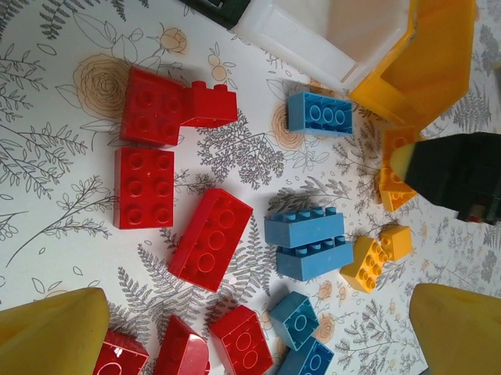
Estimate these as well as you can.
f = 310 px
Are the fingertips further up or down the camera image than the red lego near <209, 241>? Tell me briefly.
In the camera image, the fingertips appear further down.
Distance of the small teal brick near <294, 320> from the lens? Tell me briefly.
Approximately 24.8 centimeters.
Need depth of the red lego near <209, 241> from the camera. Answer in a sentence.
That's 20.4 centimeters.
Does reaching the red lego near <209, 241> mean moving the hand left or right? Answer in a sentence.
I'm going with left.
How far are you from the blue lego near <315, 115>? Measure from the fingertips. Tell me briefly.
Around 20.5 centimeters to the blue lego near <315, 115>.
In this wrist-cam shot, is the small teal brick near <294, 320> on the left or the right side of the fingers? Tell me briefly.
Easy: right.
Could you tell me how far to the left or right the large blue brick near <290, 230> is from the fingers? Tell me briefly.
Something like 2.6 centimeters to the right.
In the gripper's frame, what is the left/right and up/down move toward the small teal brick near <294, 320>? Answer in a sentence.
It's 3.2 centimeters to the right and 13.4 centimeters down.
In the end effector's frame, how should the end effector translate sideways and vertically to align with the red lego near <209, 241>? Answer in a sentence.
The in-plane displacement from the gripper axis to the red lego near <209, 241> amounts to 3.1 centimeters to the left and 5.0 centimeters down.
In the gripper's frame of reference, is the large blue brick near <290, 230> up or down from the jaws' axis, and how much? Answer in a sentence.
The TCP, moving up or down in the gripper's own frame to center on the large blue brick near <290, 230>, needs to go 5.8 centimeters down.
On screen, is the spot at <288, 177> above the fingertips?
Yes.
